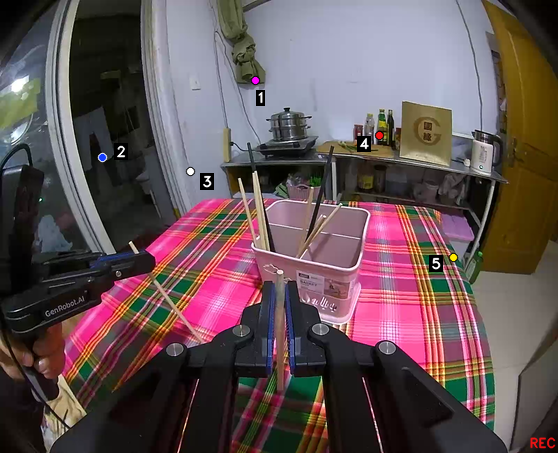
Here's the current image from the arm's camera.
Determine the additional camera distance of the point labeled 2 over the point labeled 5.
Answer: 157.7 cm
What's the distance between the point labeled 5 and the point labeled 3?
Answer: 129.2 cm
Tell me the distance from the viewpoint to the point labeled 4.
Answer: 124.4 cm
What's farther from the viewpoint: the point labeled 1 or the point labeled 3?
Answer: the point labeled 1
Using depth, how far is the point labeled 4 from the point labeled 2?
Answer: 303.5 cm
